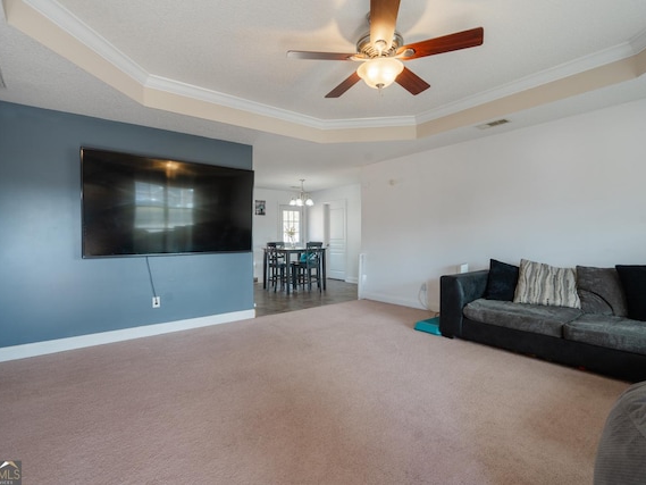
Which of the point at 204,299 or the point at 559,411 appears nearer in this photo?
the point at 559,411

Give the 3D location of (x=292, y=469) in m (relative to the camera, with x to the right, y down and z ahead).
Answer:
(-0.15, 1.11, 1.50)

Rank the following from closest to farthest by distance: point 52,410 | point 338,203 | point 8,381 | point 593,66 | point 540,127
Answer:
point 52,410, point 8,381, point 593,66, point 540,127, point 338,203

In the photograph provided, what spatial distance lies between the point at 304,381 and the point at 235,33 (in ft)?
9.18

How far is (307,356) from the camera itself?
2949 millimetres

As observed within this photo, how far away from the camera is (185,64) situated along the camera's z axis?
2.81 meters

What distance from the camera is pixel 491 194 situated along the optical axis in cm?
417

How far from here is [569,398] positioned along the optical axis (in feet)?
7.36

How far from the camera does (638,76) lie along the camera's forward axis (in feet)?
8.79

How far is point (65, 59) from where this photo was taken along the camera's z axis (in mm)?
2214

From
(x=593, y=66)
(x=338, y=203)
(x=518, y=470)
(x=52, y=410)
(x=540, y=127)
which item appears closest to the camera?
(x=518, y=470)

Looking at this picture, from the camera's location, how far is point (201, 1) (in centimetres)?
205

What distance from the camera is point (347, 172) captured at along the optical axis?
253 inches

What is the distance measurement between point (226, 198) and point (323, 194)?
193 inches

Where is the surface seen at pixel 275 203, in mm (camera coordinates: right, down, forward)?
(-1371, -1098, 8642)

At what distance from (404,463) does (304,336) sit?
6.79 ft

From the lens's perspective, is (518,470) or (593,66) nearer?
(518,470)

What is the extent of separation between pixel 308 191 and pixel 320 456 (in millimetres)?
8003

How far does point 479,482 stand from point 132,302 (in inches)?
141

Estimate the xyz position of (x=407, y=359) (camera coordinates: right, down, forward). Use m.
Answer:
(0.78, 1.09, 2.90)

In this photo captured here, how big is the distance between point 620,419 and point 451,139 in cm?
404

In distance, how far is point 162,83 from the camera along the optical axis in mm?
3090

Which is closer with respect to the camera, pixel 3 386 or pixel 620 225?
pixel 3 386
